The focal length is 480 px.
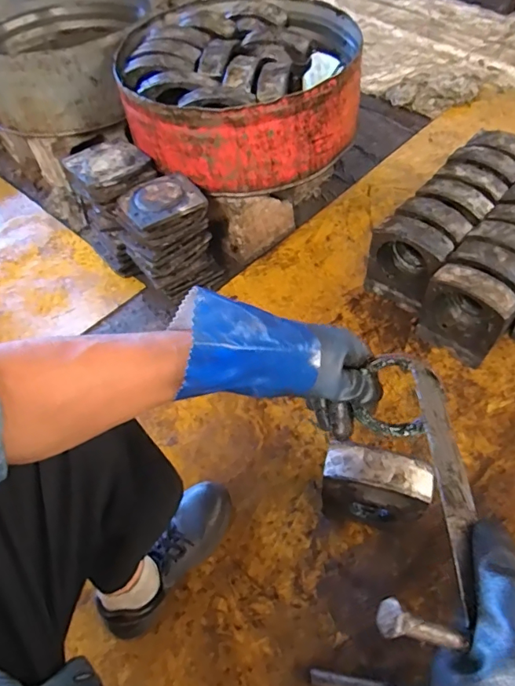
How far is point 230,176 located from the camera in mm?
1064

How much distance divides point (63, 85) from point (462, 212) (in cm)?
100.0

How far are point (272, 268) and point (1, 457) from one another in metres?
0.922

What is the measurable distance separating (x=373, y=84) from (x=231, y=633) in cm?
176.4

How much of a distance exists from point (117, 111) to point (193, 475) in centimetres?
96.0

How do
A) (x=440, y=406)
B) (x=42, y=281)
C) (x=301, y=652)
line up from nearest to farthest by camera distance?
(x=440, y=406), (x=301, y=652), (x=42, y=281)

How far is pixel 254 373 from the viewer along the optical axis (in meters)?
0.398

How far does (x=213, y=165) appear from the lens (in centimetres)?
104.4

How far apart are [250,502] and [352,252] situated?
27.38 inches

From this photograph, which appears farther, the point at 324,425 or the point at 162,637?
the point at 162,637

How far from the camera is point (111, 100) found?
4.075ft

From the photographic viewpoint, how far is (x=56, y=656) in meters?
0.435

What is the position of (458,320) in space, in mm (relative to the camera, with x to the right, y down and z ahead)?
(423, -43, 1000)

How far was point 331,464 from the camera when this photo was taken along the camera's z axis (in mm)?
726

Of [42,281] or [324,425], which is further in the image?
[42,281]

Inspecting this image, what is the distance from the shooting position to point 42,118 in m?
1.233

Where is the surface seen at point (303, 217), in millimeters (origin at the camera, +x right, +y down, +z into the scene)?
(131, -353, 1376)

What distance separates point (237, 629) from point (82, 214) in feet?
3.758

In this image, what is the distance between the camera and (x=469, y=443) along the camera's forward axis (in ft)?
2.969

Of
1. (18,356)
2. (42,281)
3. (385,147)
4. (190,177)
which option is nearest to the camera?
(18,356)

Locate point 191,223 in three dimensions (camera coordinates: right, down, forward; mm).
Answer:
(-141, -252, 1031)

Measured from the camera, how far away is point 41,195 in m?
1.438

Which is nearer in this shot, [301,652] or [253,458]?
[301,652]
